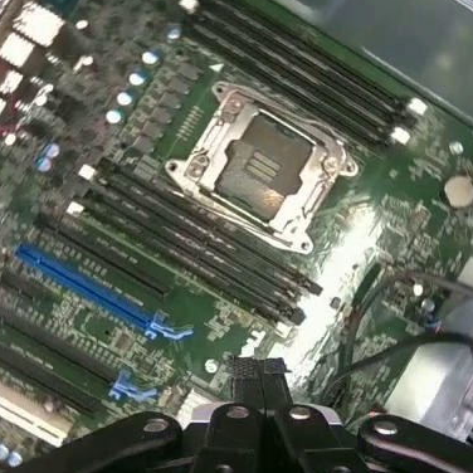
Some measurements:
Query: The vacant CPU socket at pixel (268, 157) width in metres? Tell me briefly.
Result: I'd estimate 0.051 metres.
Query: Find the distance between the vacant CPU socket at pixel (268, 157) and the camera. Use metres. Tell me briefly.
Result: Looks like 0.307 metres.
